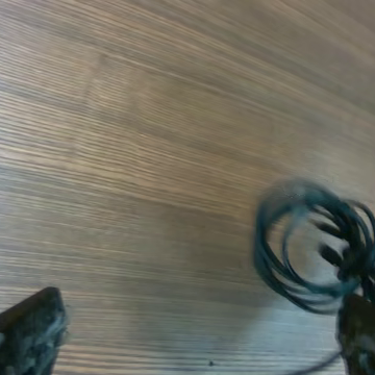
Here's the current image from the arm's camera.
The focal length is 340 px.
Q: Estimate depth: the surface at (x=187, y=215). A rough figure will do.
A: roughly 29 cm
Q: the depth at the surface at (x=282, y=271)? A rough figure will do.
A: roughly 33 cm
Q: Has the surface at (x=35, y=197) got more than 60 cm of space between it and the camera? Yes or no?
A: no
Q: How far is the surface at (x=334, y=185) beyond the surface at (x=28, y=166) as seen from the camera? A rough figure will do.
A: roughly 11 cm
